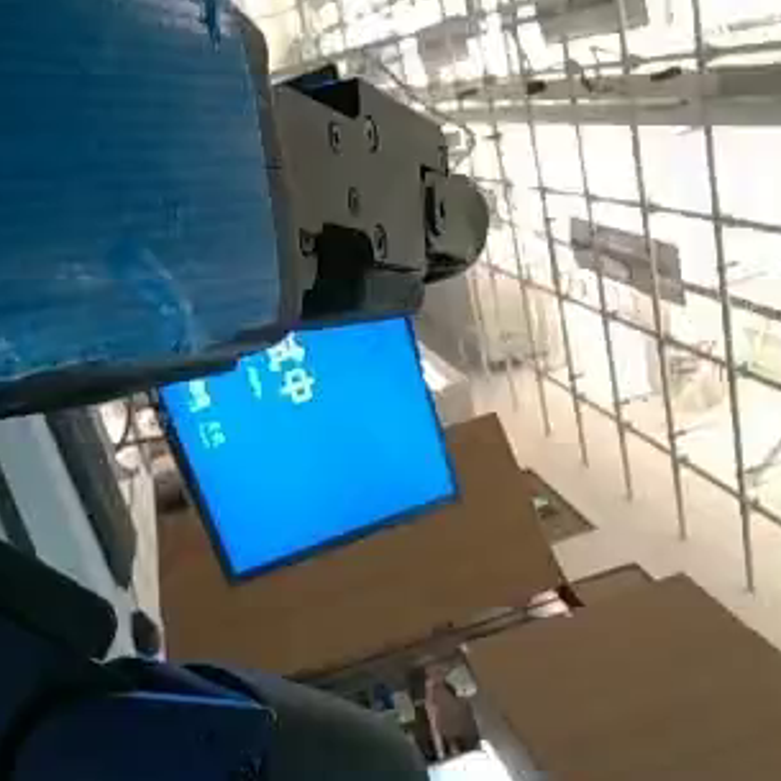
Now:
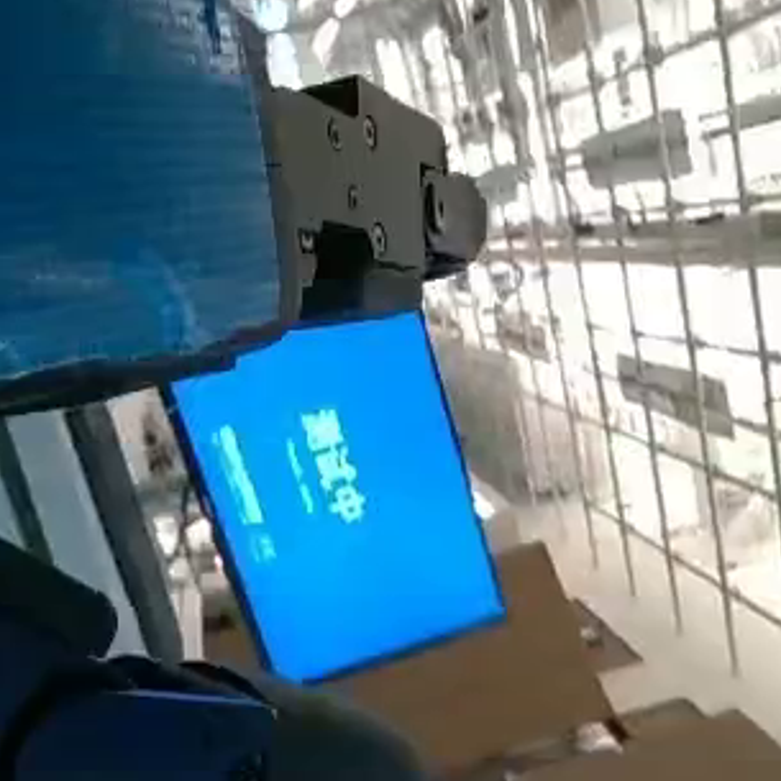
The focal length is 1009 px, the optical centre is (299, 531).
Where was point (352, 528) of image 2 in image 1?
[303, 411]
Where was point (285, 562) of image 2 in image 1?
[235, 447]
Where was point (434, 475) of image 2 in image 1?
[385, 355]
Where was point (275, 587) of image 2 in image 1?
[225, 473]
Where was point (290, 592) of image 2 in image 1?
[242, 479]
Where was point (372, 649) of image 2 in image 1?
[327, 533]
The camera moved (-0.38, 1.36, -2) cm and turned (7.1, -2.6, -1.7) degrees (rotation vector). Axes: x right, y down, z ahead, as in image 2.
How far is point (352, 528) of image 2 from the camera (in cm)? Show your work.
In image 1: (303, 411)
Lens distortion: small
Corrected for the turn = (303, 411) rotated by (-7.1, 2.6, 1.7) degrees = (350, 537)
Disparity in y = 537 - 528 = 9 px, too small to triangulate
Estimated depth ≈ 139.5 cm
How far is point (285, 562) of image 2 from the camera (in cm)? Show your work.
In image 1: (235, 447)
Lens distortion: small
Corrected for the turn = (235, 447) rotated by (-7.1, 2.6, 1.7) degrees = (282, 571)
Disparity in y = 571 - 562 = 9 px, too small to triangulate
Estimated depth ≈ 139.4 cm
